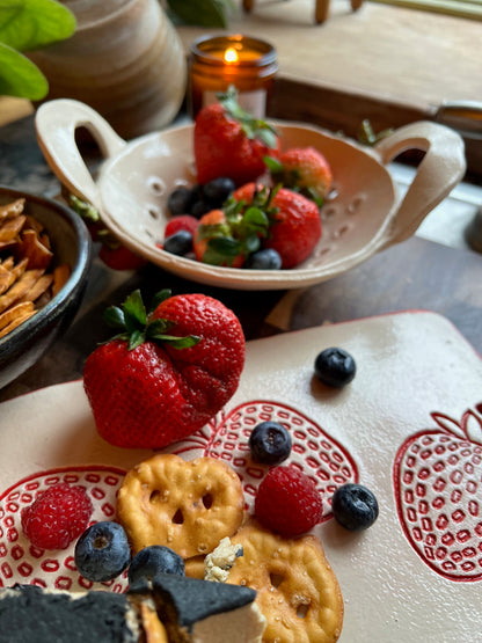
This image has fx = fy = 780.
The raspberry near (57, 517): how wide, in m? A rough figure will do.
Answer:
Measured across, the raspberry near (57, 517) comes to 0.02 metres.
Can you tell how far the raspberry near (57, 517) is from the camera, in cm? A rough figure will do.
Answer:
The camera is separated from the raspberry near (57, 517) by 21 centimetres.
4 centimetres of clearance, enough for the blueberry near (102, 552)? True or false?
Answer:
True
